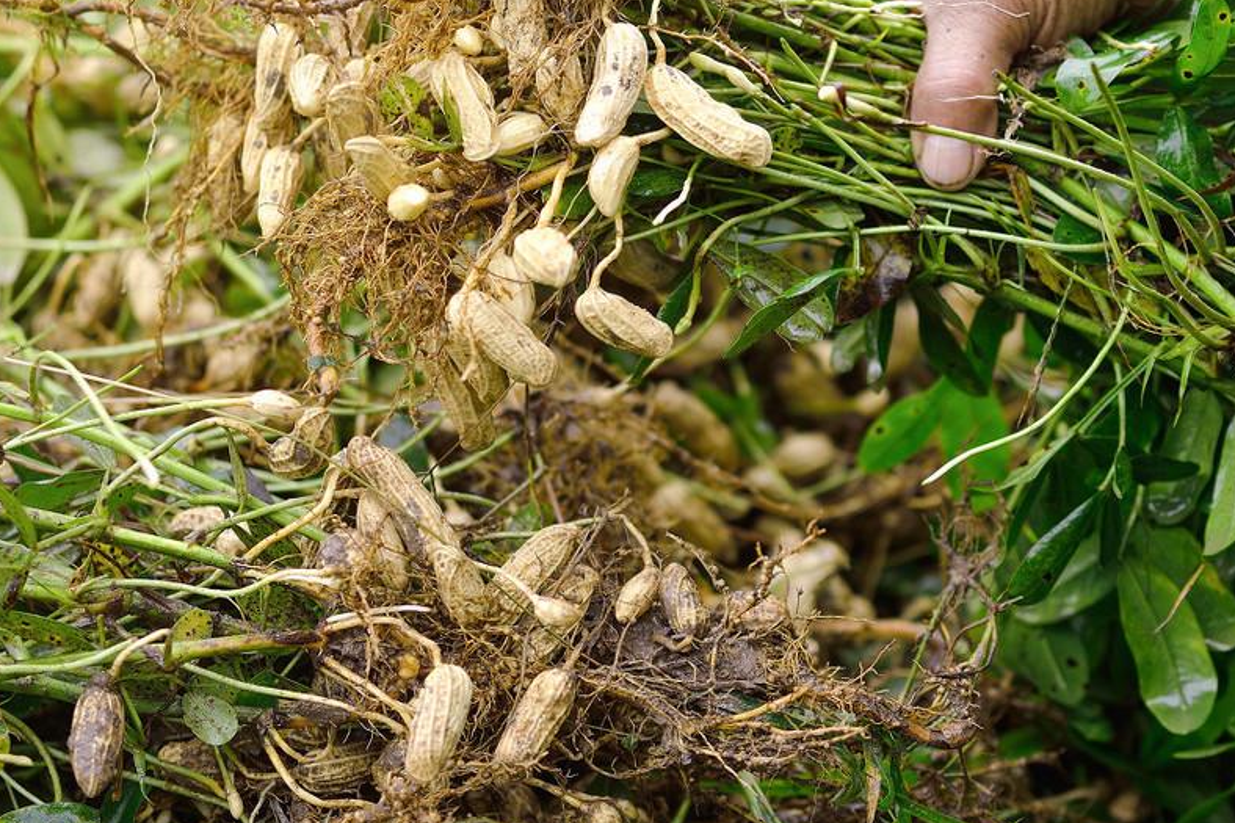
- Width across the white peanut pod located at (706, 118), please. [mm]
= 14
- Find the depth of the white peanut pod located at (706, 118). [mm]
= 595
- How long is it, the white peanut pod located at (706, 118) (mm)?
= 41
